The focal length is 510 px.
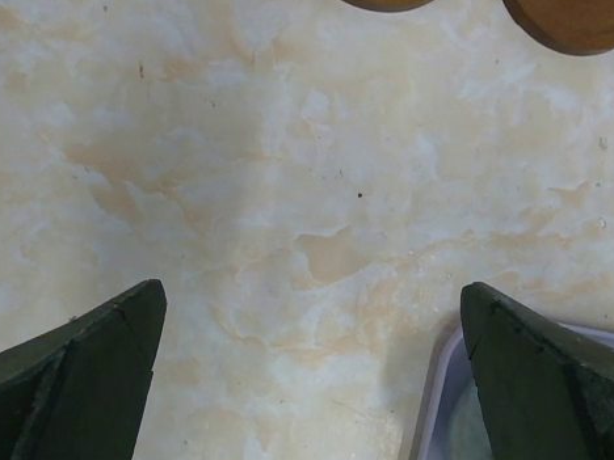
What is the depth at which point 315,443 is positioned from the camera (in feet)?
0.907

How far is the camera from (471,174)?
28.8cm

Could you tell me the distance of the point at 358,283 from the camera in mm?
278

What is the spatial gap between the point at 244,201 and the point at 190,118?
5.0cm

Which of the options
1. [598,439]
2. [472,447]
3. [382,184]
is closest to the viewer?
[598,439]

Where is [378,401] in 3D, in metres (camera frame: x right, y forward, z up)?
(0.039, 0.282, -0.095)

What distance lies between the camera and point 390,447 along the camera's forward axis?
28.4 centimetres

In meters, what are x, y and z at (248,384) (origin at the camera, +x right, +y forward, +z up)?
(-0.031, 0.269, -0.081)

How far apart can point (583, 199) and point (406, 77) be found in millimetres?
129

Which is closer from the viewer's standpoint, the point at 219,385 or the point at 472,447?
the point at 472,447

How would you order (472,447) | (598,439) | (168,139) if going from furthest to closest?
1. (168,139)
2. (472,447)
3. (598,439)

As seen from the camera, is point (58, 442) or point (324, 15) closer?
point (58, 442)

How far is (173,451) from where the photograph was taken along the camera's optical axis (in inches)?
10.37

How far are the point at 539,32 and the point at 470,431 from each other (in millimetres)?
219

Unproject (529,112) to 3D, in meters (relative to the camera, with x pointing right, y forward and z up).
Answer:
(0.128, 0.293, 0.068)

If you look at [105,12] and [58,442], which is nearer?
[58,442]

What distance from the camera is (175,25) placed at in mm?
257

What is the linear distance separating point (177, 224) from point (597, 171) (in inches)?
9.62

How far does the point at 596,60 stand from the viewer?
300 mm

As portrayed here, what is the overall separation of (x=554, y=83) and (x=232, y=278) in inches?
8.47

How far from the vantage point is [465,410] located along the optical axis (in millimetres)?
251

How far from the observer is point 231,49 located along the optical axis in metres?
0.263
